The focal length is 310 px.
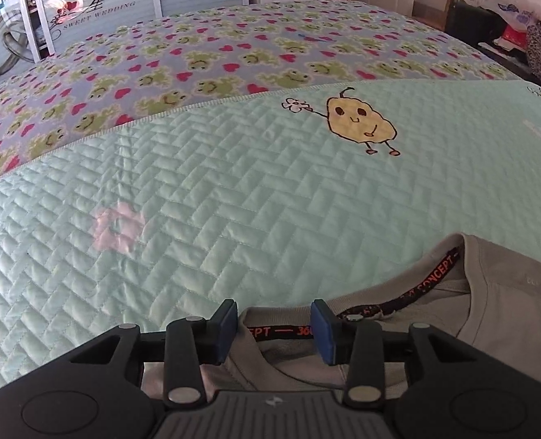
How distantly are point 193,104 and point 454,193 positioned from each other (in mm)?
309

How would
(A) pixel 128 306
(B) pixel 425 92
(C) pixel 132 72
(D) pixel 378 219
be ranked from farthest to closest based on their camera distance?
(C) pixel 132 72 > (B) pixel 425 92 > (D) pixel 378 219 > (A) pixel 128 306

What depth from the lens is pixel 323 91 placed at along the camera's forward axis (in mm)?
358

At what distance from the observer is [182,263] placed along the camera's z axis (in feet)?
0.642

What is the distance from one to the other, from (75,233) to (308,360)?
203mm

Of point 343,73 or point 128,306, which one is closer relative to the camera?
point 128,306

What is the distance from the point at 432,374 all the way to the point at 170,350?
7.0cm

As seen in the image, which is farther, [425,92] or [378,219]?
[425,92]

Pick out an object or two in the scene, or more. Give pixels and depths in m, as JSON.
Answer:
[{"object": "grey T-shirt", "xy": [516, 323], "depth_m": 0.145}, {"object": "mint quilted bedspread", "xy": [195, 200], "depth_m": 0.233}, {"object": "black tape", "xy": [413, 294], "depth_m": 0.168}, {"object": "frog-and-heart blanket", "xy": [195, 61], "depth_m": 0.467}]

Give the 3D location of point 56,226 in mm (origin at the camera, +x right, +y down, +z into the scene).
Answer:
(-187, 4, 220)

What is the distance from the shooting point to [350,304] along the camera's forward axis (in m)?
0.164

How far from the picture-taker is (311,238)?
0.207 meters

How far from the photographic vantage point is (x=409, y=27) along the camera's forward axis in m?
0.680

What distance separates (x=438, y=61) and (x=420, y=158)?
412 millimetres

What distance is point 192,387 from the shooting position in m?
0.061

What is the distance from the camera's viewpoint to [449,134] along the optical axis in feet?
0.982

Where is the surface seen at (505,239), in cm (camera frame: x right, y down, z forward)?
(19.7, 1.5, 20.0)

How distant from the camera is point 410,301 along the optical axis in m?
0.164
